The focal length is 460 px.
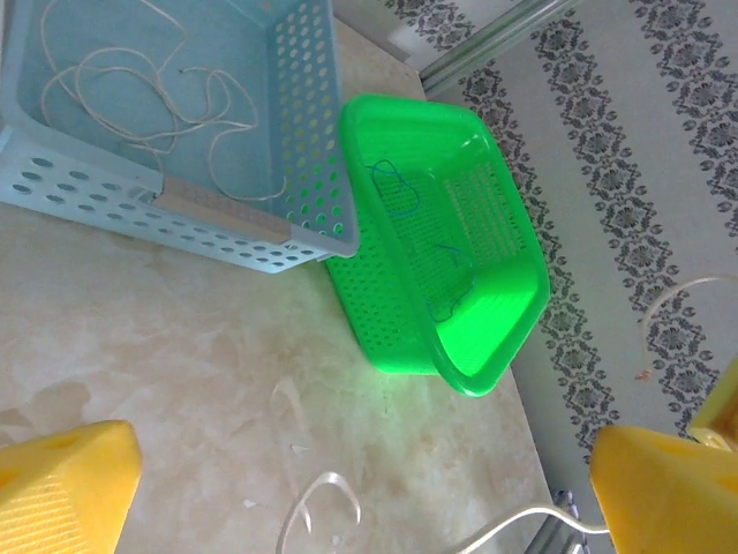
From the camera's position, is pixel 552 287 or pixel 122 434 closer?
pixel 122 434

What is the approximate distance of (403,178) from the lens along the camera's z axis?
57.9 centimetres

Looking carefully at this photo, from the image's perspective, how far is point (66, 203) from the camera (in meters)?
0.232

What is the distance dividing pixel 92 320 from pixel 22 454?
7.62 inches

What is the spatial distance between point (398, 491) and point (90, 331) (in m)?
0.282

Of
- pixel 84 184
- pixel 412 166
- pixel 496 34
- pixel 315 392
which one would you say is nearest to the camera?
pixel 84 184

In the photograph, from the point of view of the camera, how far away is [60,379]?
227 mm

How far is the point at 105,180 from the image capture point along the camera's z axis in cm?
21.0

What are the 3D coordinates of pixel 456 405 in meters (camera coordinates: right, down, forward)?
(0.108, 0.142, 0.516)

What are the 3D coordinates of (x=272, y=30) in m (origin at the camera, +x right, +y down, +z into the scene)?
(-0.087, -0.244, 0.440)

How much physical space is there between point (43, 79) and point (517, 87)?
682mm

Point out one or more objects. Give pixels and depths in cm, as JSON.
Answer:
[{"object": "blue basket", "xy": [231, 231], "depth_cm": 24.9}, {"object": "green basket", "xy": [496, 335], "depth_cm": 45.9}]

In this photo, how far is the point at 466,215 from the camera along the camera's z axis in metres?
0.652

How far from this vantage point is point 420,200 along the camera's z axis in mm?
599

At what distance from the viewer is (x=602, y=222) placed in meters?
0.668

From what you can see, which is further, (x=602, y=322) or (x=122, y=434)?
(x=602, y=322)

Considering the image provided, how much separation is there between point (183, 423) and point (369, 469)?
0.566ft

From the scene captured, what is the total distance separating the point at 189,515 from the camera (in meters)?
0.254
